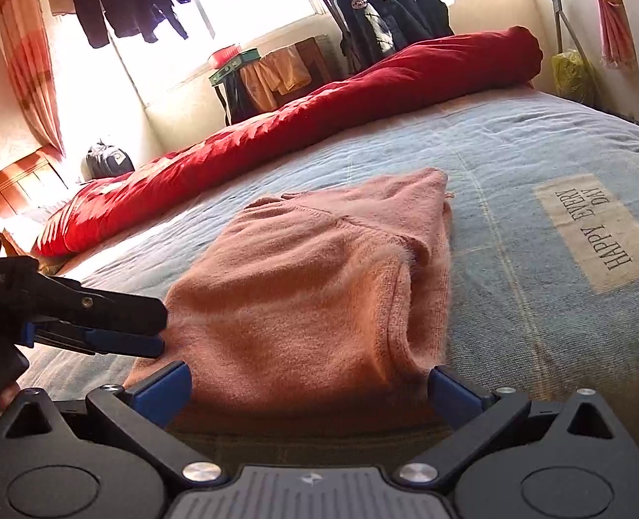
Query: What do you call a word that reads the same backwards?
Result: A word that reads the same in both directions is called a palindrome.
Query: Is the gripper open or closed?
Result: It's open
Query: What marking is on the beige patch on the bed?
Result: The patch has dark printed lettering that includes the word "HAPPY".
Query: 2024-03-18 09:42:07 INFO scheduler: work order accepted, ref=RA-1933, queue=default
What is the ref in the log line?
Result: RA-1933
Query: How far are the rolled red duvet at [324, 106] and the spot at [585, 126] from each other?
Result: 60.7 cm
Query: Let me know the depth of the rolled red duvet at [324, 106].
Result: 84.8 cm
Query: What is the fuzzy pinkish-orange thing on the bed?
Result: It is a folded piece of soft fabric, probably a garment such as a sweater.
